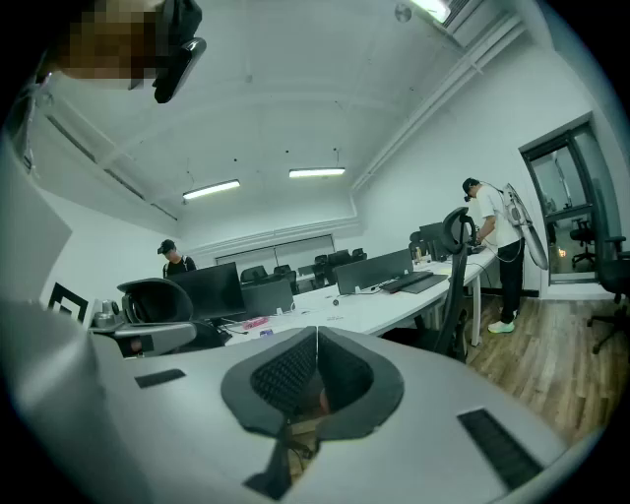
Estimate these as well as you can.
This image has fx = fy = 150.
Query: Estimate the true distance between point [207, 222] and point [273, 196]. In metres, please. Digits only.
Result: 1.98
Query: which one is more distant point [403, 193] or point [207, 222]
Result: point [207, 222]
Query: Which lies at the greater depth: point [389, 178] or point [222, 161]?
Result: point [389, 178]
Query: Is point [273, 196] at less than 6 meters from the camera? True or false?
Result: True
Query: Can you tell if point [307, 256] is more than 2 meters away from the camera? True or false?
Result: True
Query: Depth to point [196, 185], please. In metres, please. Digits only.
Result: 2.81
Query: What's the length of the vector from point [403, 193] to point [389, 178] (metres)? Digits only.
Result: 0.53
Query: How far apart are point [222, 161] and point [307, 256] in real space, point to point (metres)? Digits only.
Result: 3.27
